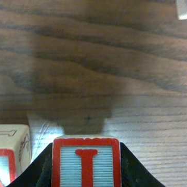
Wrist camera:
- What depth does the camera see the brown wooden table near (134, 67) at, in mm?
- about 108 mm
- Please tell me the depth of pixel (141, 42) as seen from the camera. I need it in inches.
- about 4.2 in
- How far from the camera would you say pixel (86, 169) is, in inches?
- about 2.8 in
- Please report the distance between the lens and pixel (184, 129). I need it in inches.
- about 4.9 in
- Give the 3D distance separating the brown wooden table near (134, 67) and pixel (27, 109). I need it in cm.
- about 7.3 cm
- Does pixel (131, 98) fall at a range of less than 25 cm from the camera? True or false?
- true
